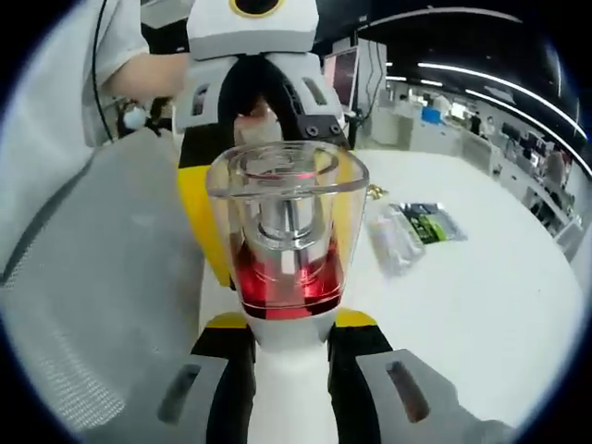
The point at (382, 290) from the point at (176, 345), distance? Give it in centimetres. roughly 24.9 cm
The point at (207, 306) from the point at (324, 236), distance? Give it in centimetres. roughly 20.3 cm
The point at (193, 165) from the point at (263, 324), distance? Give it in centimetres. roughly 7.3 cm
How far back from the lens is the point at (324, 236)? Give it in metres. roughly 0.055 m
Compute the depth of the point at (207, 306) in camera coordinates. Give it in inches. roughly 7.8 in
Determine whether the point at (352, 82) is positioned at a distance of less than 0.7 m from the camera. yes
